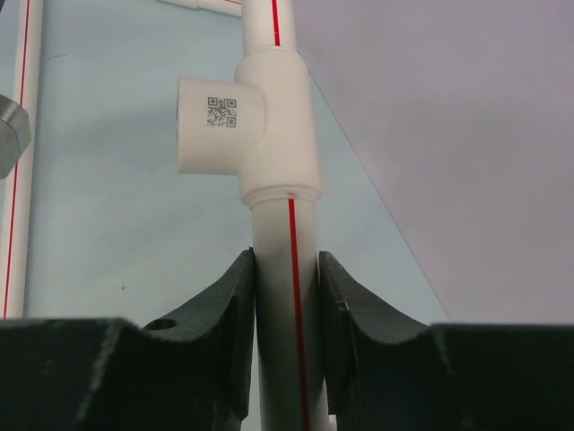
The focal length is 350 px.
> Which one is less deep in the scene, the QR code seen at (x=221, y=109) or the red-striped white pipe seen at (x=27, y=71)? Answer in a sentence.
The QR code seen at (x=221, y=109) and the red-striped white pipe seen at (x=27, y=71) differ in depth, and the closer of them is the QR code.
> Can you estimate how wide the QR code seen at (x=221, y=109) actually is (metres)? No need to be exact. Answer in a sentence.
The real-world width of the QR code seen at (x=221, y=109) is close to 0.01 metres.
